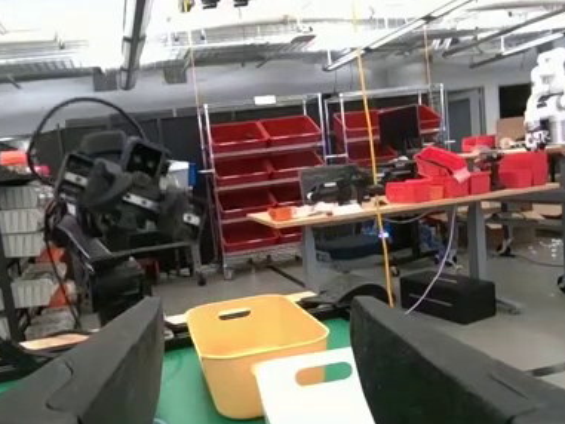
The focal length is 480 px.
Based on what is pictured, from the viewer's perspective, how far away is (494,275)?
12.385ft

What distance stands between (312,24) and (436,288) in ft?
9.49

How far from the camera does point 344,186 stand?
2.87 metres

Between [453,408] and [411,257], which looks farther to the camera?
[411,257]

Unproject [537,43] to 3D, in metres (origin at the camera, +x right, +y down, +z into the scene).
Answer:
(2.613, -1.743, 5.539)

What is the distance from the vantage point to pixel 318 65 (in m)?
5.23

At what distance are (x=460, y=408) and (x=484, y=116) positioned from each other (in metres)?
5.90

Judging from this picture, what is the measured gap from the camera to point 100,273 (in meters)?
0.66

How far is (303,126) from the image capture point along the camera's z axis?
3715 mm

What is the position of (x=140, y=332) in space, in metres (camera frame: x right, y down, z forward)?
(-0.025, 0.021, 0.080)

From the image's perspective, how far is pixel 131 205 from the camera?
0.55 metres

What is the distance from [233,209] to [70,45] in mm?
2238

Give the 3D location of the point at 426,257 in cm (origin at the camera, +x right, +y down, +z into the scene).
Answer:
(106.2, 34.5, 382.2)

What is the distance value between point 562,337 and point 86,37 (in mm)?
4101

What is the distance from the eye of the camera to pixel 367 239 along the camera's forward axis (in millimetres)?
3439

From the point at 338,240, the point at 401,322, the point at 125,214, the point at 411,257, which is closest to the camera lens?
the point at 401,322

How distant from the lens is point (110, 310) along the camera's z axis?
677 mm

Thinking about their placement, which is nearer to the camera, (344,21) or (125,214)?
(125,214)

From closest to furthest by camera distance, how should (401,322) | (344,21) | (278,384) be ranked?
(401,322), (278,384), (344,21)

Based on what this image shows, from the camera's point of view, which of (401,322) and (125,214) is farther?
(125,214)

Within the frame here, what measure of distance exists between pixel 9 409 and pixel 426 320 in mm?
3147

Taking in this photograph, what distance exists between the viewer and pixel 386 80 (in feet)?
17.71

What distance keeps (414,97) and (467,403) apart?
536.9 cm
